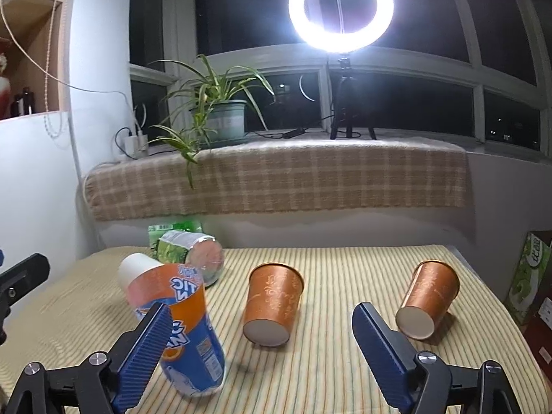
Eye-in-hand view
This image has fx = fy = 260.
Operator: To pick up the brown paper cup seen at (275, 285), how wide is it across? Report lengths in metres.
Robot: 0.057m
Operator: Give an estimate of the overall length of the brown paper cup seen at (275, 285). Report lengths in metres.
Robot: 0.100m
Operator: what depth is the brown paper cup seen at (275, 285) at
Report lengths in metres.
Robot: 0.291m
